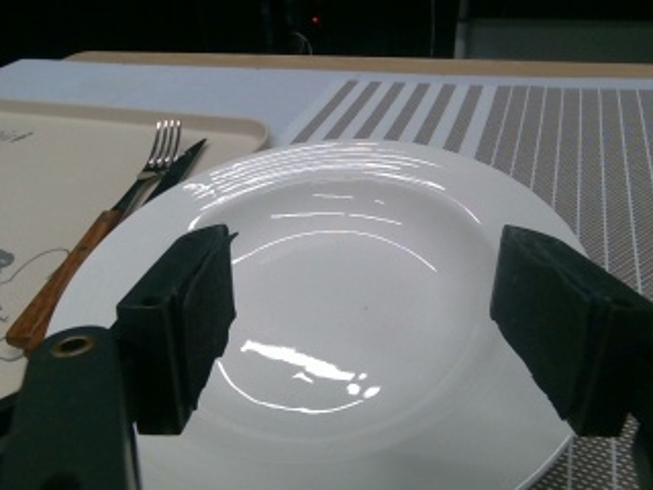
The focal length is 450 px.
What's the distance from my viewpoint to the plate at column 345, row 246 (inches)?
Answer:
Depth: 9.0 in.
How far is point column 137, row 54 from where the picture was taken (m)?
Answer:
The camera is 0.618 m from point column 137, row 54.
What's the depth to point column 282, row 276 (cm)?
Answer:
Point column 282, row 276 sits about 21.6 cm away.
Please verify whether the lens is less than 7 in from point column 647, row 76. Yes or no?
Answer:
No.
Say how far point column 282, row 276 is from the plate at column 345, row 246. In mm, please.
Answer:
Estimated: 37 mm.
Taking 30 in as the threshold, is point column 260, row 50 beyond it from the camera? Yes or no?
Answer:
Yes.
